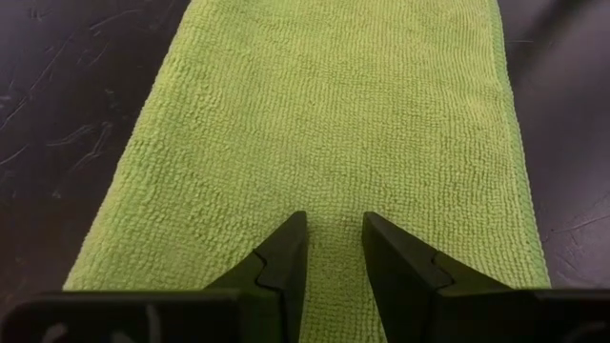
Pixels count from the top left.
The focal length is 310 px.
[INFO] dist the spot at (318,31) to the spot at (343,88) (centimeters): 3.5
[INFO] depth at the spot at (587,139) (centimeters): 15.0
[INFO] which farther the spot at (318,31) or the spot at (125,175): spot at (318,31)
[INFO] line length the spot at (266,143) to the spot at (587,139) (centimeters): 15.6
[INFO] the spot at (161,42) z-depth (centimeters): 13.5
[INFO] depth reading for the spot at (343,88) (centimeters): 14.0
